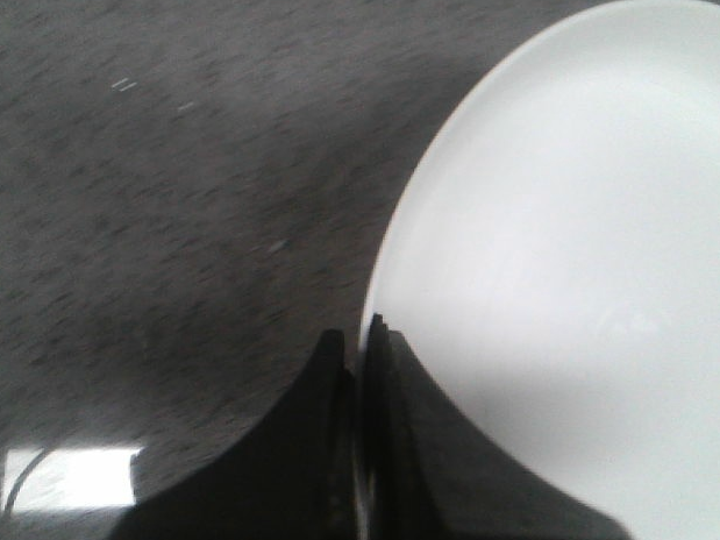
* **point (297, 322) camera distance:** 22.7 cm
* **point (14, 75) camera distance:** 21.1 cm
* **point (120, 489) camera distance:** 20.3 cm
